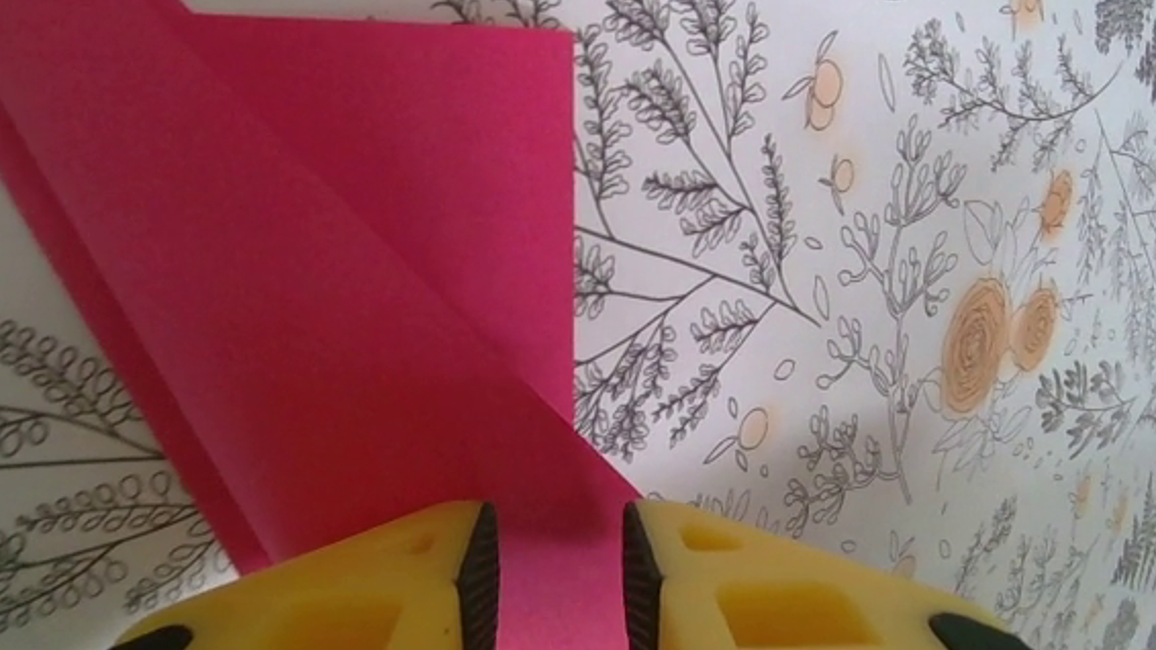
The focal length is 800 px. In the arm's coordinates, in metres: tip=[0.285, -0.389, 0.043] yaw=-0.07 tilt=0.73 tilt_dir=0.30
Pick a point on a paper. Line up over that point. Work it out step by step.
Paper: pixel (346, 403)
Spot straight below the gripper: (521, 507)
Error right in the image ≈ -0.019 m
Error up in the image ≈ 0.018 m
Image right, in the arm's axes = (cos(yaw), sin(yaw)) = (cos(-0.07), sin(-0.07)) = (0.998, -0.070)
Image up, in the arm's axes = (-sin(yaw), cos(yaw)) = (0.070, 0.998)
Move = error right * image right + error up * image up = -0.019 * (0.998, -0.070) + 0.018 * (0.070, 0.998) = (-0.018, 0.019) m
Target = tip + move = (0.285, -0.389) + (-0.018, 0.019) = (0.267, -0.370) m
Distance to move = sqrt((-0.018)^2 + 0.019^2) = 0.026 m
Already lined up (within 0.02 m)? 0.026 >= 0.02, so no
